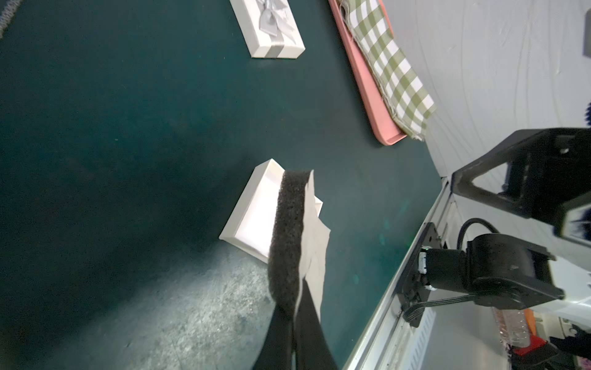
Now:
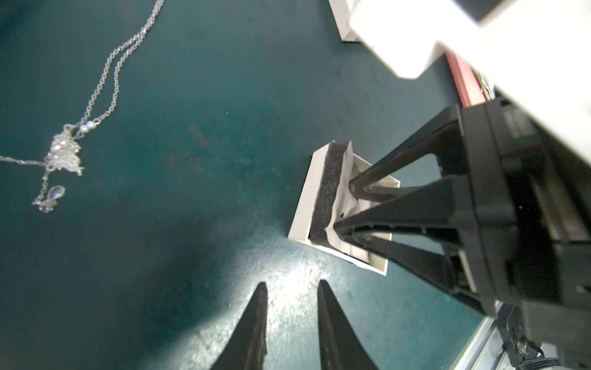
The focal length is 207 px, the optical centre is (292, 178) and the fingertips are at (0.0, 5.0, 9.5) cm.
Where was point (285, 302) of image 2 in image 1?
[197, 323]
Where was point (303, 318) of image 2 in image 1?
[218, 333]
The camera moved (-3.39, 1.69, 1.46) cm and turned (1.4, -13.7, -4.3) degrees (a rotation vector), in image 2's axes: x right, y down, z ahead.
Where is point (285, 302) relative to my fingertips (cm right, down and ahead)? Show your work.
Same point in image 1: (197, 323)
Lens distortion: small
Without the rotation = (197, 323) rotated by (-1.4, 13.7, 4.3) degrees = (241, 313)
Shift in x = 241 − 285 = -44 px
Pixels from centre = 241 − 292 = -51 px
Depth = (focal length × move right − pixels from centre × move ahead) ÷ shift = (207 × (-3.39) − (-51) × 1.46) ÷ (-44) = (-701.73 − (-74.46)) ÷ (-44) = -627.27 ÷ (-44) = 14.3 cm
Right of the camera ≈ -0.5 cm
Down from the camera ≈ 8.0 cm
From the fingertips = (right, down, depth) − fingertips = (-0.5, 8.0, 14.3) − (0.0, 5.0, 9.5) = (-0.5, 3.0, 4.8) cm
Would the fingertips close on that exact spot? no
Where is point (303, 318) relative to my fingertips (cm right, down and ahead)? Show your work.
Same point in image 1: (218, 333)
Lens distortion: small
Without the rotation = (218, 333) rotated by (-1.4, 13.7, 4.3) degrees = (259, 327)
Shift in x = 259 − 303 = -44 px
Pixels from centre = 259 − 292 = -33 px
Depth = (focal length × move right − pixels from centre × move ahead) ÷ shift = (207 × (-3.39) − (-33) × 1.46) ÷ (-44) = (-701.73 − (-48.18)) ÷ (-44) = -653.55 ÷ (-44) = 14.9 cm
Right of the camera ≈ 0.8 cm
Down from the camera ≈ 9.4 cm
From the fingertips = (right, down, depth) − fingertips = (0.8, 9.4, 14.9) − (0.0, 5.0, 9.5) = (0.8, 4.4, 5.4) cm
Would the fingertips close on that exact spot? no
